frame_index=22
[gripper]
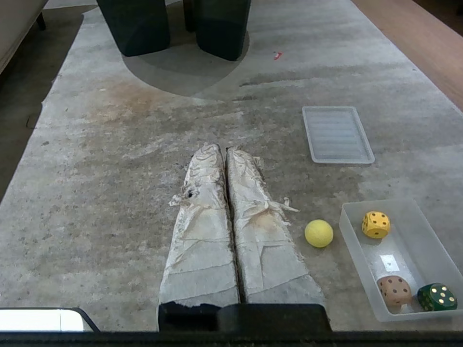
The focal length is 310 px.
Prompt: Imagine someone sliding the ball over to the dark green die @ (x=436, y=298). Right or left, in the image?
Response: right

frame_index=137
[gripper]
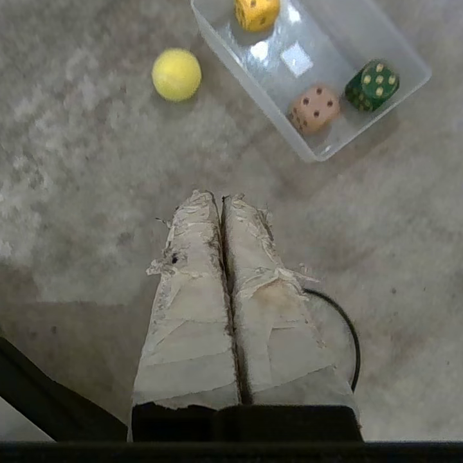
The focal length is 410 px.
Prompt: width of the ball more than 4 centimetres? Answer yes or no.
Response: yes

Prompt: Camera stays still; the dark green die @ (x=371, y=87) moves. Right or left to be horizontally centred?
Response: left

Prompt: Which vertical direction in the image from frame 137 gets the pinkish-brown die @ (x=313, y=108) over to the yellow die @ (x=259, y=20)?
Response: up

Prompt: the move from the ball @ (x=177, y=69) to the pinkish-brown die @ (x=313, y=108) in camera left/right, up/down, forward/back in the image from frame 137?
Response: 17.7 centimetres right, 5.3 centimetres down, 0.8 centimetres back

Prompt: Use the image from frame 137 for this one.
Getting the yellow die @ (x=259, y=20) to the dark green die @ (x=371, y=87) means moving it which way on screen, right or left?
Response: right

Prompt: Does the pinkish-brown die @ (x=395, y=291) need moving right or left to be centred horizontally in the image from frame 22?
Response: left

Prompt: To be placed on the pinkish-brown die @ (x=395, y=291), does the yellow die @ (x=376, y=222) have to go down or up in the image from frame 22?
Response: down

